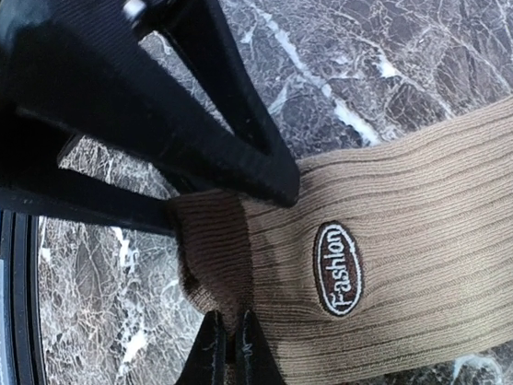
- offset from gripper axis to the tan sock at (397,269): 4.8 cm to the right, then 2.6 cm up
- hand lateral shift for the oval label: 3.2 cm to the right
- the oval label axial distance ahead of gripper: 0.5 cm
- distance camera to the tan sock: 7.9 cm
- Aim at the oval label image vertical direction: Up
